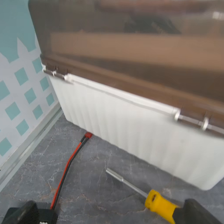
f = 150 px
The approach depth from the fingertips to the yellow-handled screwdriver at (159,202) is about 3 in.
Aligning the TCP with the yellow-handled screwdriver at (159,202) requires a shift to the right.
